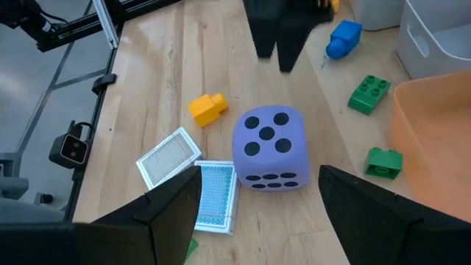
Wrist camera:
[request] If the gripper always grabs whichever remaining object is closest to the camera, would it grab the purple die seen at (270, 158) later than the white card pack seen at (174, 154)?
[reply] no
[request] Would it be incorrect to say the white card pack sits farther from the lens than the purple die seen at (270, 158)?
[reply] no
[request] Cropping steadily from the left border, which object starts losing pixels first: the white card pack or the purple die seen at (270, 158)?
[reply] the white card pack
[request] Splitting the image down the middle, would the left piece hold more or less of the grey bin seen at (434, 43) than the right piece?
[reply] less
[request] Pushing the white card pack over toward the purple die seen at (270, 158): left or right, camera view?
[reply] right
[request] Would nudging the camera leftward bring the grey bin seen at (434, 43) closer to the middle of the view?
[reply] no
